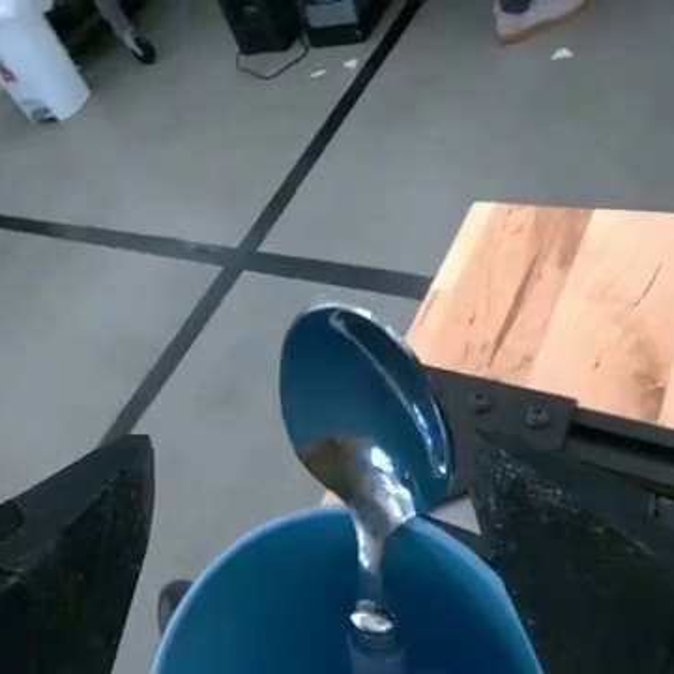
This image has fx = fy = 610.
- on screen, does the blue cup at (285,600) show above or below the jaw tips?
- Below
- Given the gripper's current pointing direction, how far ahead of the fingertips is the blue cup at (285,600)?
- Approximately 17 millimeters
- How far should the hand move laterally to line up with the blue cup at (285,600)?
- Left: 5 millimeters
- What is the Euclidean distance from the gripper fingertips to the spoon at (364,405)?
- Approximately 15 millimeters
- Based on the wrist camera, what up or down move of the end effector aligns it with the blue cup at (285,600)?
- Down: 52 millimeters
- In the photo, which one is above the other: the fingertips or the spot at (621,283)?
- The spot at (621,283)
